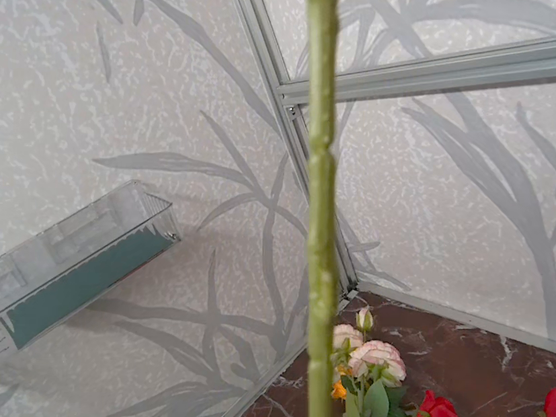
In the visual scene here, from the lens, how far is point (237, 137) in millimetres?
792

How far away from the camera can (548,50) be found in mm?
467

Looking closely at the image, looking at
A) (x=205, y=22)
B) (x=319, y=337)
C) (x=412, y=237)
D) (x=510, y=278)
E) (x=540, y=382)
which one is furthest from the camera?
(x=412, y=237)

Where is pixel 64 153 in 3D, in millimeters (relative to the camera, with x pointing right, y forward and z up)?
(-299, 624, 69)

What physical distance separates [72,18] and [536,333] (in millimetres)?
788

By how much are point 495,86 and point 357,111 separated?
219 millimetres

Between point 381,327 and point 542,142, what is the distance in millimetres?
389

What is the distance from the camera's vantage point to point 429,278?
31.82 inches

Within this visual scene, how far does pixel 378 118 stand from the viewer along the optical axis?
0.712 meters

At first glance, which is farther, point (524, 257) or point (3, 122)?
point (524, 257)

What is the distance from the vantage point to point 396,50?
633 millimetres

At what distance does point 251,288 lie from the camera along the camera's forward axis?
2.768 feet

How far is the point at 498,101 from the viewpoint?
1.862 ft

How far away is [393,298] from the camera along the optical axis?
0.867m

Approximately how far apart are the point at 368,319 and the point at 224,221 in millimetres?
286

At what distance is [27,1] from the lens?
22.84 inches

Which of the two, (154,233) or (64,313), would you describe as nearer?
(64,313)

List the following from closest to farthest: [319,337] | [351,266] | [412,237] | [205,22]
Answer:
[319,337] < [205,22] < [412,237] < [351,266]

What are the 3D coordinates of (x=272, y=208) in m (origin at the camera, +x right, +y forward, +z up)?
(-0.014, 0.854, -0.003)

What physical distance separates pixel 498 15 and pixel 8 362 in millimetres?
736

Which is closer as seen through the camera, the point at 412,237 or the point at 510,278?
the point at 510,278

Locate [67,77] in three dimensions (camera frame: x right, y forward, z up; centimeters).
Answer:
(-29.0, 61.8, 16.6)

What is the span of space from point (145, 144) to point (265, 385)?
442 mm
